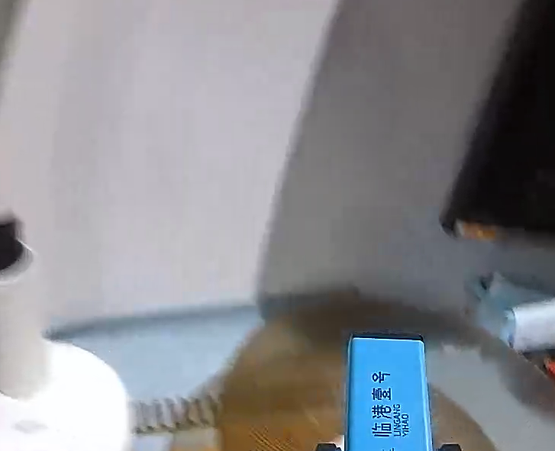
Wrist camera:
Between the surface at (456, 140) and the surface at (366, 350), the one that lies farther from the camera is the surface at (456, 140).
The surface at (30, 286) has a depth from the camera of 0.274 metres.
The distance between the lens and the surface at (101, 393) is 0.308 metres.
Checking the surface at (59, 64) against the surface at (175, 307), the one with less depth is the surface at (59, 64).
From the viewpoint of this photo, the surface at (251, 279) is 0.418 metres away.
